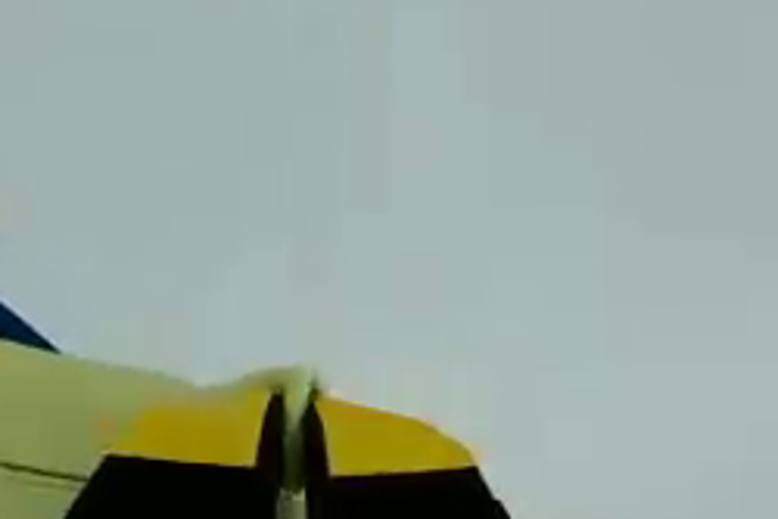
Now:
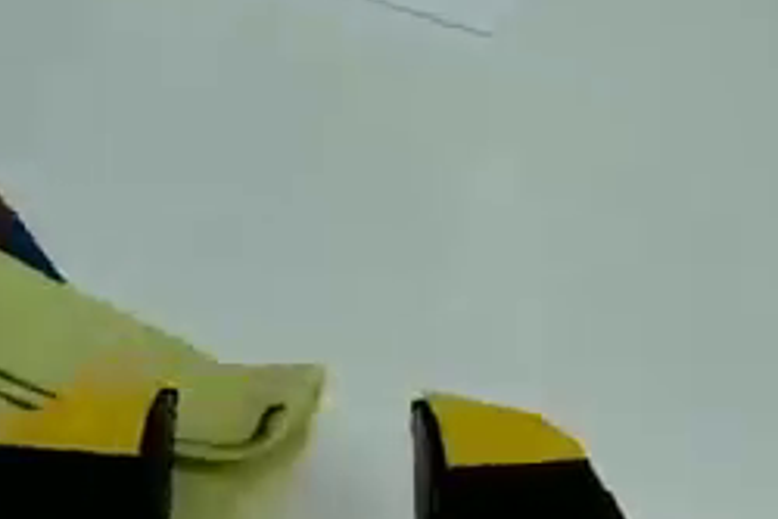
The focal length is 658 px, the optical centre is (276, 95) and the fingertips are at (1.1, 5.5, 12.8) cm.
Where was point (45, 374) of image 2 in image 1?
[47, 453]
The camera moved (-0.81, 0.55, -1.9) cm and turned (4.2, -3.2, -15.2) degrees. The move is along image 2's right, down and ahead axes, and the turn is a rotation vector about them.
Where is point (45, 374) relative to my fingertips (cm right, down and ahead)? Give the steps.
Match in image 1: (47, 453)
Lens distortion: too large to triangulate
Depth ≈ 14.4 cm
Right of the camera ≈ -5.7 cm
Down from the camera ≈ 6.9 cm
Offset = (right, down, depth) - fingertips = (-5.7, 6.9, 14.4) - (1.1, 5.5, 12.8) = (-6.8, 1.4, 1.6) cm
Between the fingers? no
